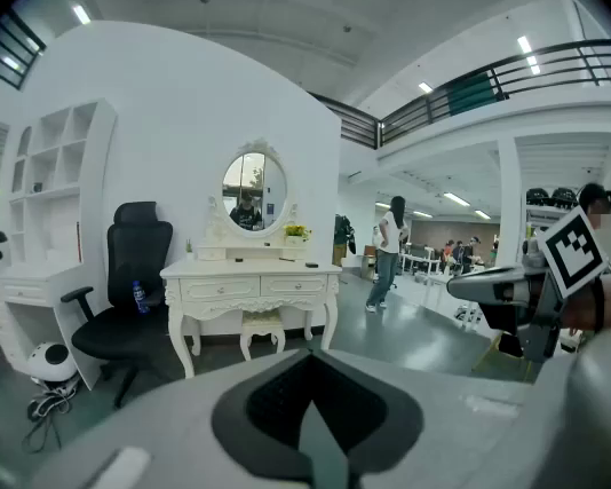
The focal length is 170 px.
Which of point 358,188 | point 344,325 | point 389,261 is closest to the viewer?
point 344,325

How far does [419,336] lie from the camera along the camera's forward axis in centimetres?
160.3

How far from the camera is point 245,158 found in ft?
3.761

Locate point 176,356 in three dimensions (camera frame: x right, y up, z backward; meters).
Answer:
(-0.950, -0.790, -0.930)

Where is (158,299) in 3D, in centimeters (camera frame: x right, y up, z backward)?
(-69.3, -24.0, -64.3)

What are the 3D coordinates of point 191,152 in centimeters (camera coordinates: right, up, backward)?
(-77.6, 64.7, -101.7)

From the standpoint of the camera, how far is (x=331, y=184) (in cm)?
142.4

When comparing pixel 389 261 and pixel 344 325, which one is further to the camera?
pixel 389 261

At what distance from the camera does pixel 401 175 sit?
3510mm

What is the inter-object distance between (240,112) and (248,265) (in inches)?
43.59

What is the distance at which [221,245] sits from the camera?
1015mm

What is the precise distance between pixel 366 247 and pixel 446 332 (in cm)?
324.5

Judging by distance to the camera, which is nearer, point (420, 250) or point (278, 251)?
point (278, 251)

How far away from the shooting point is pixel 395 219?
218.9 centimetres

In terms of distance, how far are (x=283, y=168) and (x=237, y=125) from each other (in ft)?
1.528

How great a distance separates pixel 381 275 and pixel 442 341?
1.122 m

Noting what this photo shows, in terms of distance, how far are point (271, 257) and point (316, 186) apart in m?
0.663

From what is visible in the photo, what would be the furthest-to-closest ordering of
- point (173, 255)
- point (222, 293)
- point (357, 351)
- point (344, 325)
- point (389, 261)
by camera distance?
point (389, 261)
point (344, 325)
point (357, 351)
point (173, 255)
point (222, 293)

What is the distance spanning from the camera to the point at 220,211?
1.092 m

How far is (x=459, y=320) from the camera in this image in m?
2.077

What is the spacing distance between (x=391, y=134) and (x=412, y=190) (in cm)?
169.5

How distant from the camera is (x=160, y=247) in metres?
0.927

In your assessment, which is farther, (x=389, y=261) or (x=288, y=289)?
(x=389, y=261)
